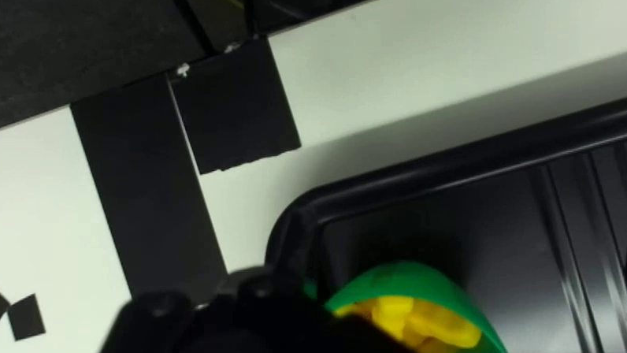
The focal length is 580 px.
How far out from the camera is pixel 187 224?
0.894 ft

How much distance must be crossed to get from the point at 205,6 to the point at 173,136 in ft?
2.953

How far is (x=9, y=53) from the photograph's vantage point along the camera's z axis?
120.7cm

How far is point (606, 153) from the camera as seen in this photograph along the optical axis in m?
0.225

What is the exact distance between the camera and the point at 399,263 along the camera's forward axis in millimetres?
236

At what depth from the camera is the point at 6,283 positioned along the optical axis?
0.299m

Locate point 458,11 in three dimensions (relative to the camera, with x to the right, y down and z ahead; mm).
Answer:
(59, -67, 230)

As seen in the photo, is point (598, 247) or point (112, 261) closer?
point (598, 247)

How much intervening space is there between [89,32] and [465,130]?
108.6 centimetres

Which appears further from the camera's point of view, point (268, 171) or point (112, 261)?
point (112, 261)

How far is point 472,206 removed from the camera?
239mm

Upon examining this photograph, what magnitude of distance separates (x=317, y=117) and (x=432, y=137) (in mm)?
51

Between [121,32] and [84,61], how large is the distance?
0.323ft

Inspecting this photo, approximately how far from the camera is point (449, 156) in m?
0.215

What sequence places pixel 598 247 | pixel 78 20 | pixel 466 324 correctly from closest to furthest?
pixel 466 324
pixel 598 247
pixel 78 20

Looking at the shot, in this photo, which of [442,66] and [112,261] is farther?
[112,261]

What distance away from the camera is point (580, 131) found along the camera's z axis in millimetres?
201

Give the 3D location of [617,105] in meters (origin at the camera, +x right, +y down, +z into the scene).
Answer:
(0.109, -0.025, 0.198)

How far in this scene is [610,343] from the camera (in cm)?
23.7

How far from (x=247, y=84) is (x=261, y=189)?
47 millimetres

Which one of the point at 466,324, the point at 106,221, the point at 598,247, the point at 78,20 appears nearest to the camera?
the point at 466,324

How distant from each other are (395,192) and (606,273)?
9.6cm

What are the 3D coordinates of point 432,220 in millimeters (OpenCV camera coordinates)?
(51, 19, 244)
